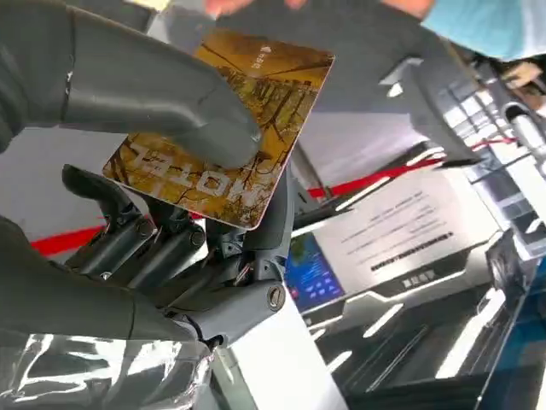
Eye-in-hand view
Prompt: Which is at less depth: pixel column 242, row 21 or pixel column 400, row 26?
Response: pixel column 242, row 21

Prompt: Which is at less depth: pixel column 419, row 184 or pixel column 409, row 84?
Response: pixel column 409, row 84

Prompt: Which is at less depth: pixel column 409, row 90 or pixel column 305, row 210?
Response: pixel column 305, row 210

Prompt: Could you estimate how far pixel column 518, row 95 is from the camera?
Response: 1.72 metres

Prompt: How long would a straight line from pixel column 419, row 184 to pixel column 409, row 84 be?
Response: 3.95 metres

